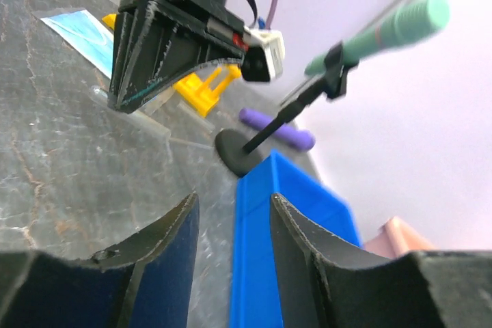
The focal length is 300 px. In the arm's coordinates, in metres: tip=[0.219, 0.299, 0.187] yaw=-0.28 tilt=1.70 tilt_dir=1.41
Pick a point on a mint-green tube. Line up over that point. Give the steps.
Mint-green tube: at (420, 18)
Where the gripper would land: (83, 308)
Gap right in the picture ≈ 0.125 m
Gap up in the picture ≈ 0.232 m
Picture right, in the arm's axes = (cos(yaw), sin(yaw)) = (cos(-0.28), sin(-0.28)) = (0.961, -0.276)
Picture up, in the arm's axes = (-sin(yaw), cos(yaw)) = (0.276, 0.961)
Move = gap right × picture right + gap up × picture up = 0.125 × (0.961, -0.276) + 0.232 × (0.276, 0.961) = (0.184, 0.188) m
Target = tip + move = (0.219, 0.299) + (0.184, 0.188) = (0.403, 0.487) m
Length of the move = √(0.184² + 0.188²) = 0.263 m
Lined up to begin with (within 0.02 m)? 0.263 ≥ 0.02, so no
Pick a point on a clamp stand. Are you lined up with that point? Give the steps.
Clamp stand: at (241, 157)
Where the gripper would land: (83, 308)
Gap right in the picture ≈ 0.152 m
Gap up in the picture ≈ 0.293 m
Picture right, in the arm's axes = (cos(yaw), sin(yaw)) = (cos(-0.28), sin(-0.28)) = (0.961, -0.276)
Picture up, in the arm's axes = (-sin(yaw), cos(yaw)) = (0.276, 0.961)
Move = gap right × picture right + gap up × picture up = 0.152 × (0.961, -0.276) + 0.293 × (0.276, 0.961) = (0.227, 0.240) m
Target = tip + move = (0.219, 0.299) + (0.227, 0.240) = (0.446, 0.539) m
Length of the move = √(0.227² + 0.240²) = 0.330 m
Lined up (within 0.02 m)? 0.330 ≥ 0.02, so no
